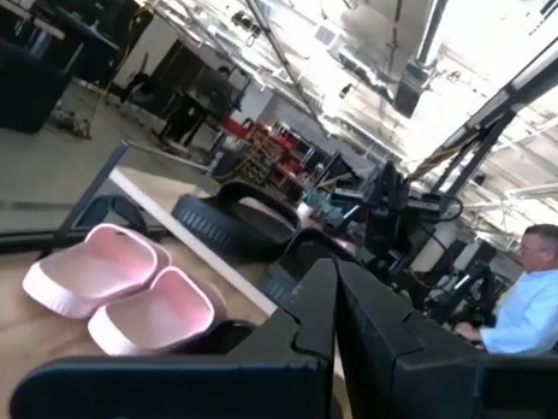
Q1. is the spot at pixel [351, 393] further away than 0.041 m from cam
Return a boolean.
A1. true

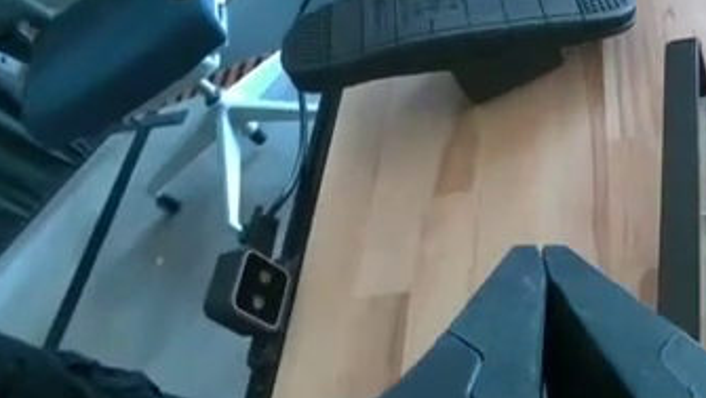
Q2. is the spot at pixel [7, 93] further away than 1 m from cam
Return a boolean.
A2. true

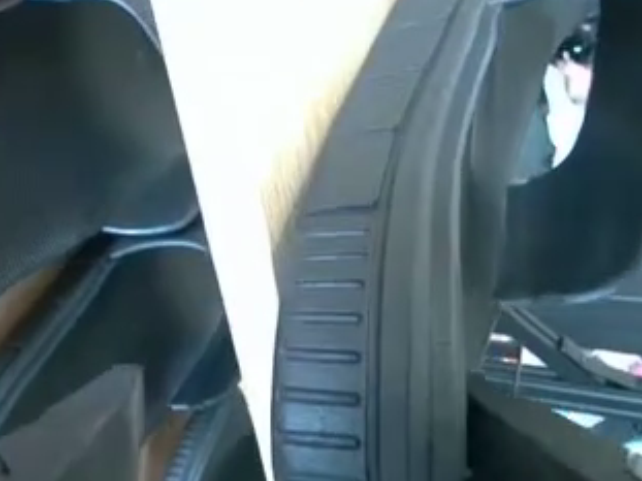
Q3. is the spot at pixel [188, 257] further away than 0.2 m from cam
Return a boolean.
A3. true

